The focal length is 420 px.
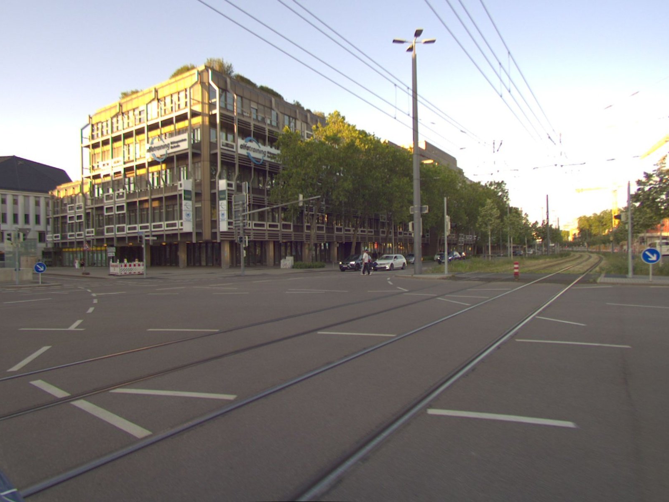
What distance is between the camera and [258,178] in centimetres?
4914

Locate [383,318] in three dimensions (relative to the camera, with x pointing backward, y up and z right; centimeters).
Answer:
(-961, -150, 109)

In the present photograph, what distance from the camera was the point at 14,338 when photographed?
7.50 m

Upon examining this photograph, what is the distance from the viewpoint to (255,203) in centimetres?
4894

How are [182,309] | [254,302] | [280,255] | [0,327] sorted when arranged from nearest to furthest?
[0,327]
[182,309]
[254,302]
[280,255]

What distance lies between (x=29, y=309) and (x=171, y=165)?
1411 inches

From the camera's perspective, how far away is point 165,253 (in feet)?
188

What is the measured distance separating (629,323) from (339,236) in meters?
53.8

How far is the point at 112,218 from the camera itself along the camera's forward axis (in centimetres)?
5195

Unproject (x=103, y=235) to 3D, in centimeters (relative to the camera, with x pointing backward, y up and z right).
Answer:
(-5094, 191, -2927)

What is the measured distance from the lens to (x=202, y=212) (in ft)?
160

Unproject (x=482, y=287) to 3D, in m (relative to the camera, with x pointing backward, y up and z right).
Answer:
(-18.27, -1.49, 6.25)

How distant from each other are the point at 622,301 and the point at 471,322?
6630 mm

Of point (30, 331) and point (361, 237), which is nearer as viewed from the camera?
point (30, 331)

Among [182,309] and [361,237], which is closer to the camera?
[182,309]

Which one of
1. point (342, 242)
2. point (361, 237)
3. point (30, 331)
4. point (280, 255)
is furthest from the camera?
point (361, 237)

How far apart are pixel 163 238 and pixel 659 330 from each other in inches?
1722

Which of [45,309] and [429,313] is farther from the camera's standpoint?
[45,309]

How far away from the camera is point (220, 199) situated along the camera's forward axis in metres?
42.0

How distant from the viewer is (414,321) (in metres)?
9.18

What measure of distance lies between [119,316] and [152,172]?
4107cm

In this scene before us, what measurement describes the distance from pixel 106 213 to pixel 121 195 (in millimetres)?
2993

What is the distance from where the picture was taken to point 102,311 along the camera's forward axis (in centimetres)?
1155
